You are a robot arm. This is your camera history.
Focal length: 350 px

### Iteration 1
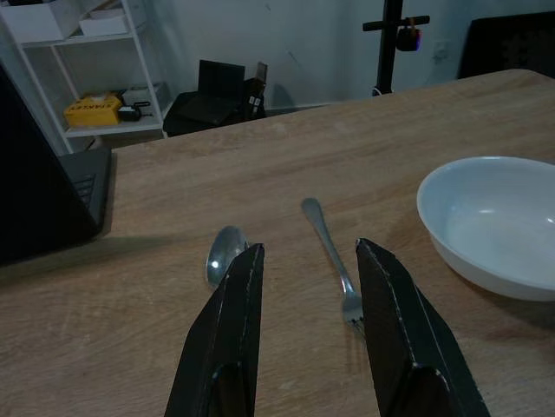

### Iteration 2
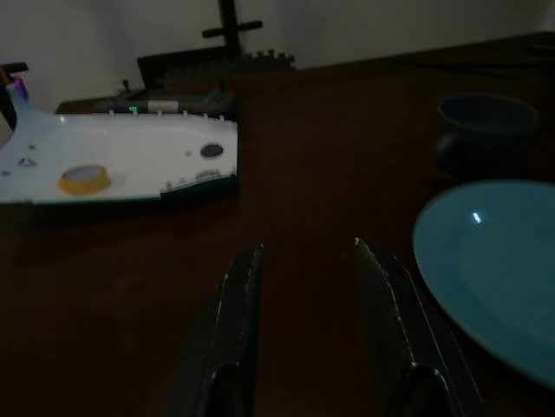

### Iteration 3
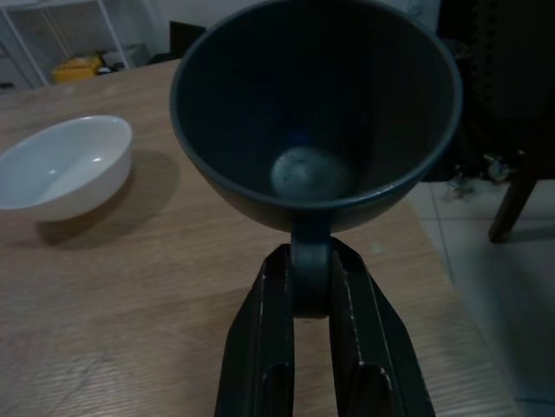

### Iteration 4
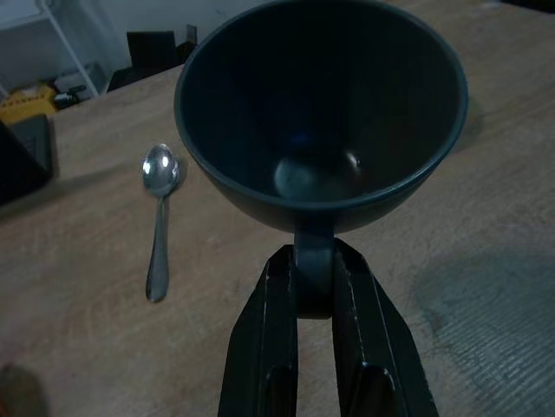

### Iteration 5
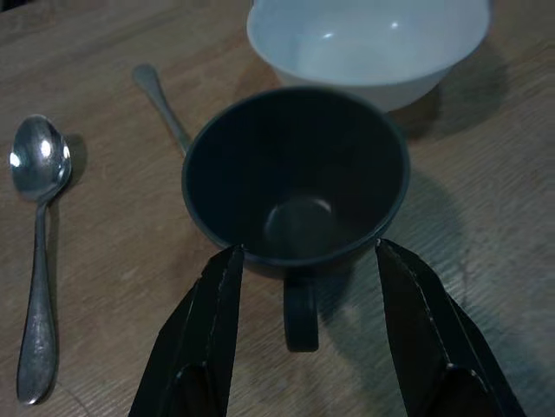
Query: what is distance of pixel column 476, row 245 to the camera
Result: Looks like 18.3 centimeters.
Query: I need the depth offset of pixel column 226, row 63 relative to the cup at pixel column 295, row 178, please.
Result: It's 9.0 centimeters deeper.
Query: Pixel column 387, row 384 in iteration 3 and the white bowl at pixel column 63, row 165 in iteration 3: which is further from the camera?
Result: The white bowl at pixel column 63, row 165 in iteration 3 is deeper.
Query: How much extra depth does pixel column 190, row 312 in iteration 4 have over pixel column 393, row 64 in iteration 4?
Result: About 13.9 centimeters further away.
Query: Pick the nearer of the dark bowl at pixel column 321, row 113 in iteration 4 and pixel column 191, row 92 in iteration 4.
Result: Pixel column 191, row 92 in iteration 4 is closer.
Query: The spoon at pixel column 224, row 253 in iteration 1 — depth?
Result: It's 30.1 centimeters away.
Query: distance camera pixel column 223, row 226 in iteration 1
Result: It's about 35.7 centimeters away.
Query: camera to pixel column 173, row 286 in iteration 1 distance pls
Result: It's roughly 30.3 centimeters from the lens.
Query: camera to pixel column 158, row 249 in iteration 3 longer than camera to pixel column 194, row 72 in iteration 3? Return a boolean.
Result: True
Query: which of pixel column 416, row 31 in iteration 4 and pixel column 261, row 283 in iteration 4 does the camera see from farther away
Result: Pixel column 416, row 31 in iteration 4.
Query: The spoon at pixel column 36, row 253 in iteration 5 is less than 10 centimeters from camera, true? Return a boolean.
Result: False
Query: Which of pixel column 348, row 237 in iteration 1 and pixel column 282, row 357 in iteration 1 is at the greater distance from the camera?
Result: I'd go with pixel column 348, row 237 in iteration 1.
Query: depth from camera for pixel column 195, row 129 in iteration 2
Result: I'd estimate 44.8 centimeters.
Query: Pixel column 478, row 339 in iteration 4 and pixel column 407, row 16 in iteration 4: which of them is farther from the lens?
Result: Looks like pixel column 478, row 339 in iteration 4.
